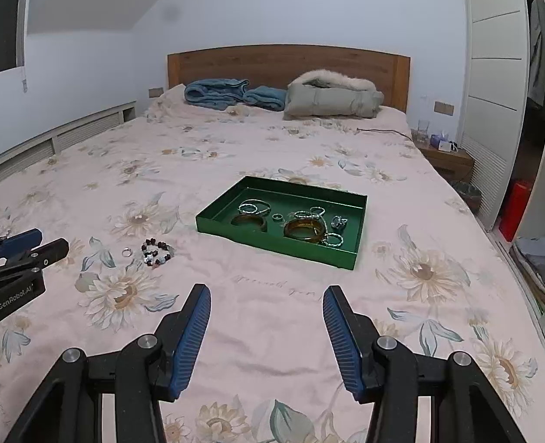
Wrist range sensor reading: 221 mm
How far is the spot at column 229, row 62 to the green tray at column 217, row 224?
Roughly 175.5 centimeters
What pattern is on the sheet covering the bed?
The sheet has a pattern of large flowers and leaves on a pale background.
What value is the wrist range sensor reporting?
The wrist range sensor is reporting 221 mm.
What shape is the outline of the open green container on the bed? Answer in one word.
Rectangular
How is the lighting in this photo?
Bright, even indoor light
